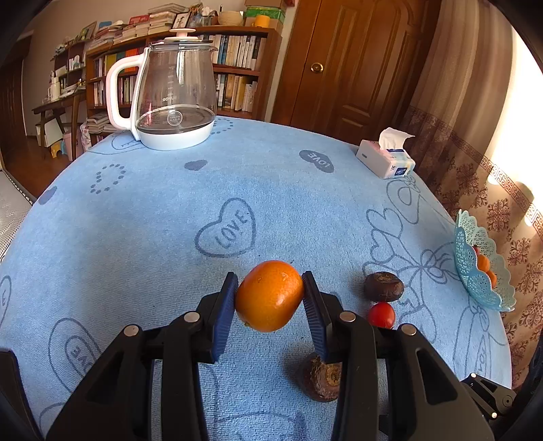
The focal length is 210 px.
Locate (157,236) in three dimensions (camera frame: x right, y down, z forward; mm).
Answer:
(-107, 12, 181)

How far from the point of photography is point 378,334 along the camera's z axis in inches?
2.79

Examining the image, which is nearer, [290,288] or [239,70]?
[290,288]

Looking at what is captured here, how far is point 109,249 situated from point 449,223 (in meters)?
0.567

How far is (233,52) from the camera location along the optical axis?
86.0 centimetres

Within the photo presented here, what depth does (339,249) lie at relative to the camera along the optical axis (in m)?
0.222

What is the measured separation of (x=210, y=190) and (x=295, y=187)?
0.376 feet

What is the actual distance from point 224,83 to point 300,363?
129.1 centimetres

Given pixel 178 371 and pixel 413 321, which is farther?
pixel 413 321

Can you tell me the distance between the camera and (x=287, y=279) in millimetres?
104

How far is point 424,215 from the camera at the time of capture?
0.318 meters

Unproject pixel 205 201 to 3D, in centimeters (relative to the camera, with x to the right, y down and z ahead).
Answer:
(-7.3, -2.5, 22.7)

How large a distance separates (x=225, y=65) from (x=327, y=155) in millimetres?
992

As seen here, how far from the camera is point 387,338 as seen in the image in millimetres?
68

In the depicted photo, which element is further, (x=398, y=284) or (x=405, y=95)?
(x=405, y=95)

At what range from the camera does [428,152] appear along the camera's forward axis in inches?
29.31

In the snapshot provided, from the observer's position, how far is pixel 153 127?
0.881ft

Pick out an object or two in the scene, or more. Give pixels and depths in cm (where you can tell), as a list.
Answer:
- round table (153,204): 20.7 cm
- tissue box (385,158): 36.0 cm
- glass kettle (170,92)
- orange kumquat (270,296): 9.9 cm
